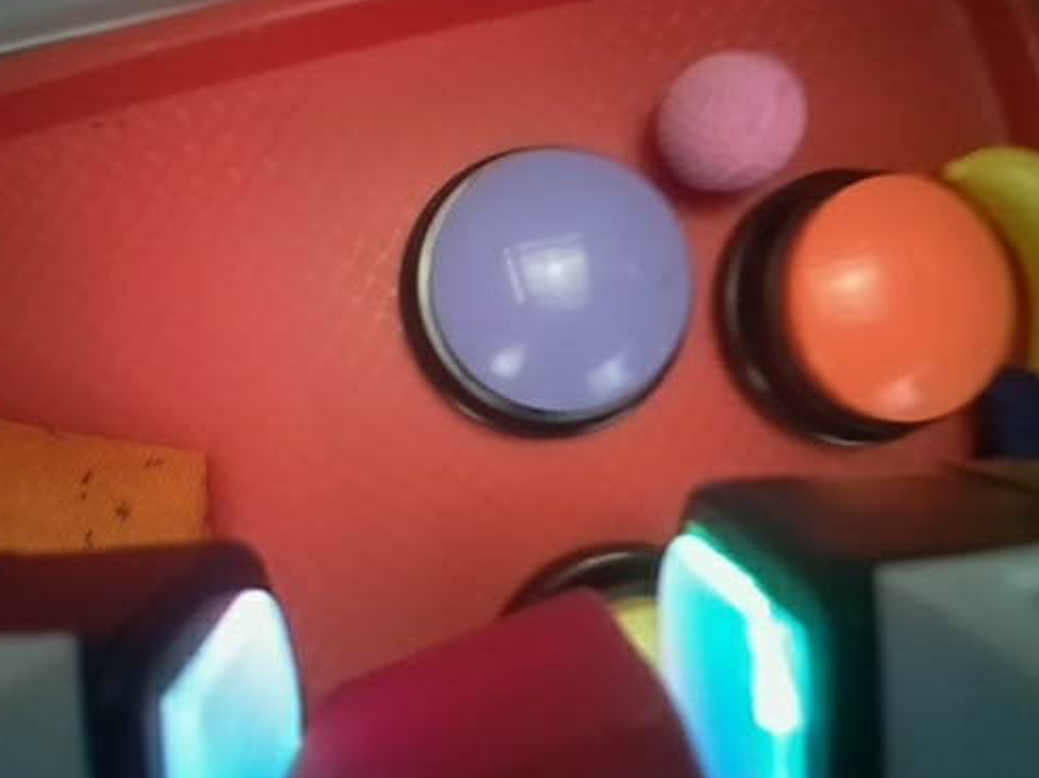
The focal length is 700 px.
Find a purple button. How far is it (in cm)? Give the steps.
Pixel: (555, 268)
Edges: (554, 150), (554, 424)
Span in pixels = 424 − 150 = 274 px
Actual span ≈ 7.4 cm
Depth = focal length × actual span / span in pixels = 700 × 7.4 / 274 = 18.9 cm
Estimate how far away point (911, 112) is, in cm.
23.1
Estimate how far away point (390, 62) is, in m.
0.219
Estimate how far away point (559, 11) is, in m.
0.225
